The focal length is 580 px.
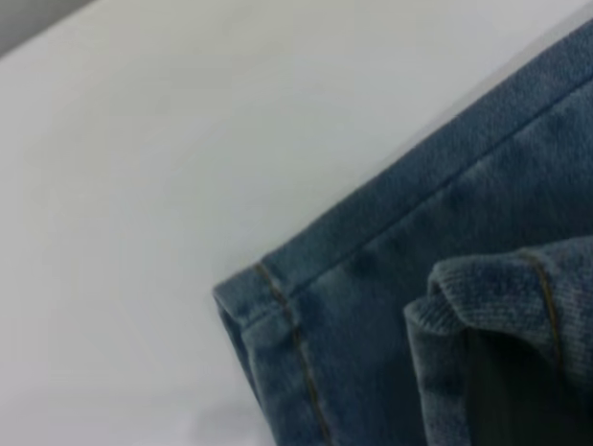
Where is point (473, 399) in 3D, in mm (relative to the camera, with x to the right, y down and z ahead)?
(36, 36, 119)

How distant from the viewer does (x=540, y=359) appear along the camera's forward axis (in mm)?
107

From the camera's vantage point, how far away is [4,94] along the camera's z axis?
0.21 meters

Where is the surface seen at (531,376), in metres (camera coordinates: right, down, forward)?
(0.040, 0.026, 0.101)

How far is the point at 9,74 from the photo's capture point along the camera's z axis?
0.21m

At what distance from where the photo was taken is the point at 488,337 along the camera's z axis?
0.12 meters

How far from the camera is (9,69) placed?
21.4 cm

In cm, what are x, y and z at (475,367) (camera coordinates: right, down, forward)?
(3.6, 2.9, 11.7)

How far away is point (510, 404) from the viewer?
0.305ft

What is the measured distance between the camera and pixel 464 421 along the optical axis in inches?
4.85

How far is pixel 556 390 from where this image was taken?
98 mm

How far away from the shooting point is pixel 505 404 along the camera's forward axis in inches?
3.68
